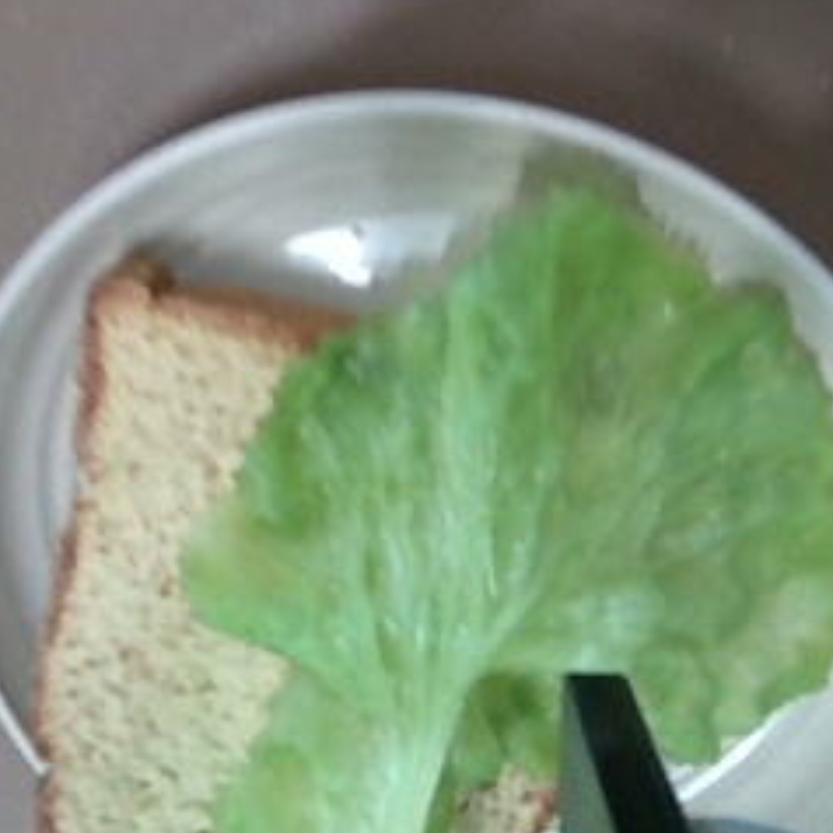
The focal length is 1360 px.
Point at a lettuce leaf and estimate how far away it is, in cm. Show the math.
Pixel: (572, 460)
Edges: (217, 812), (792, 326)
Size in pixels = √((792 − 217)² + (812 − 326)²) = 753 px
True size ≈ 13.5 cm
Distance = focal length × true size / size in pixels = 1360 × 13.5 / 753 = 24.4 cm
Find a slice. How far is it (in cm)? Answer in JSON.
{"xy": [152, 705], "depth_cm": 27.5}
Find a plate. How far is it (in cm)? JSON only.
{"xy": [323, 197], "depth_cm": 25.8}
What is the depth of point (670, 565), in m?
0.246
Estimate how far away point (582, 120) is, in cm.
25.5
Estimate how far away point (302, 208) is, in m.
0.260
